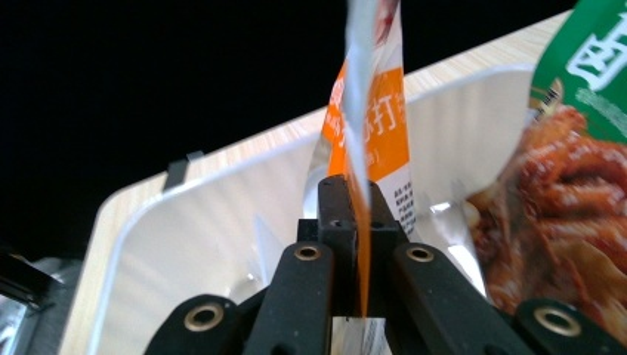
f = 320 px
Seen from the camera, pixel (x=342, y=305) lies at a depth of 81mm.
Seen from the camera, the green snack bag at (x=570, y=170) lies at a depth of 129mm.
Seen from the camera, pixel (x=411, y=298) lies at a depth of 60mm.
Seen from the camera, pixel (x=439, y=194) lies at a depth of 226mm.
